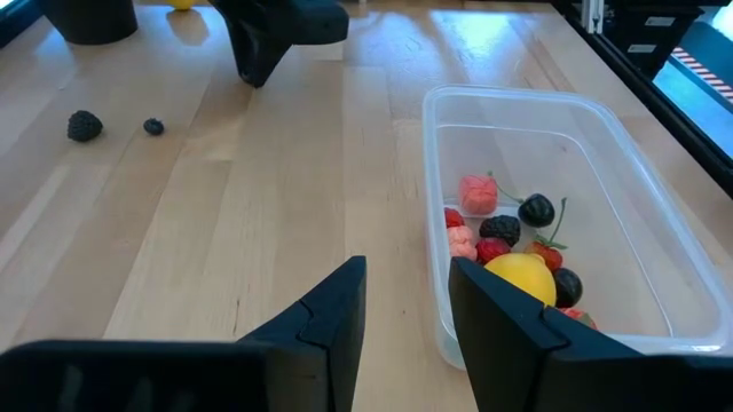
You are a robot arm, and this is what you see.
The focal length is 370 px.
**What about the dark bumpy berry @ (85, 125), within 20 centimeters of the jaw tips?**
no

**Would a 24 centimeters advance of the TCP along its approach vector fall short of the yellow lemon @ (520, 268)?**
no

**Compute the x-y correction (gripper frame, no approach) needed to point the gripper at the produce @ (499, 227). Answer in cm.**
8.5 centimeters right and 5.0 centimeters down

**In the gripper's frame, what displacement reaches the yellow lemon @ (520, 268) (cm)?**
8.3 centimeters right, 5.7 centimeters down and 10.7 centimeters forward

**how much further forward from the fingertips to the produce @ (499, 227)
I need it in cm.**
roughly 15.5 centimeters

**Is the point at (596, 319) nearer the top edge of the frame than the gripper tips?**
no

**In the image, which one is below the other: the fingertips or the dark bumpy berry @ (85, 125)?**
the fingertips

